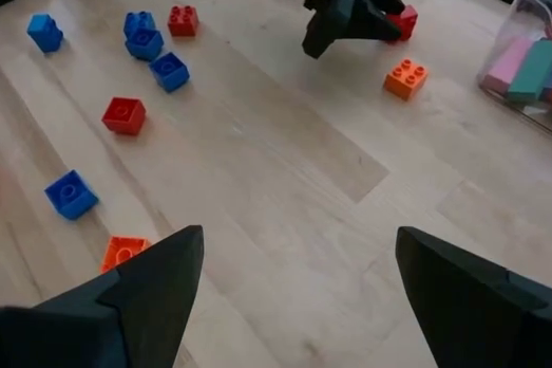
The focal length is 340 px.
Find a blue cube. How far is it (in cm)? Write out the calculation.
Location: (44, 31)
Edges: (35, 40), (55, 24)
Size in pixels = √((55 − 35)² + (40 − 24)²) = 26 px
Real size ≈ 3.3 cm
Depth = focal length × real size ÷ size in pixels = 340 × 3.3 ÷ 26 = 43.2 cm
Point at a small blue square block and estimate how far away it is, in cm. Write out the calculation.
Location: (72, 198)
Edges: (58, 180), (84, 212)
Size in pixels = √((84 − 58)² + (212 − 180)²) = 41 px
Real size ≈ 3.9 cm
Depth = focal length × real size ÷ size in pixels = 340 × 3.9 ÷ 41 = 32.3 cm
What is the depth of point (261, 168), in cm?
33.8
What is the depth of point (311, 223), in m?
0.307
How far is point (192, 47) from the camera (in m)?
0.429
